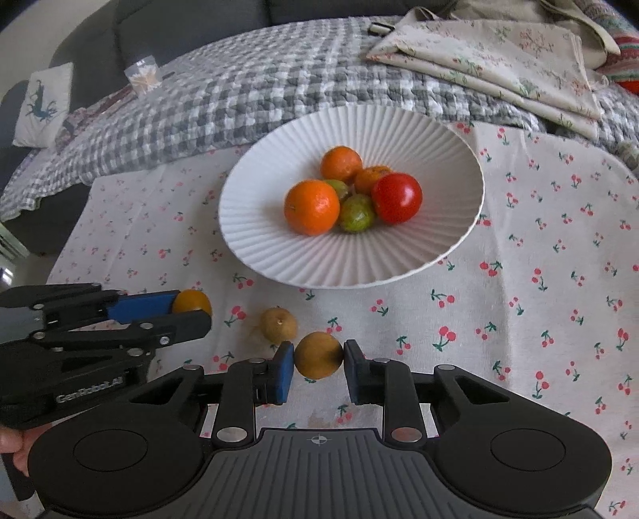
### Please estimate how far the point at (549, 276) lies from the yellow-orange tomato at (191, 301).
The Euclidean distance from the point at (549, 276) to the yellow-orange tomato at (191, 301) measures 10.2 inches.

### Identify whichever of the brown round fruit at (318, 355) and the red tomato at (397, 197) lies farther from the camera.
Between the brown round fruit at (318, 355) and the red tomato at (397, 197), the object deeper in the scene is the red tomato.

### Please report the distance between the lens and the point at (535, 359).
The point at (535, 359) is at a depth of 6.1 inches.

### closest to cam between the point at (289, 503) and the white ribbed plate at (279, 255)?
Between the point at (289, 503) and the white ribbed plate at (279, 255), the one more in the foreground is the point at (289, 503).

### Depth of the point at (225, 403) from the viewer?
The point at (225, 403) has a depth from the camera of 2.7 inches.

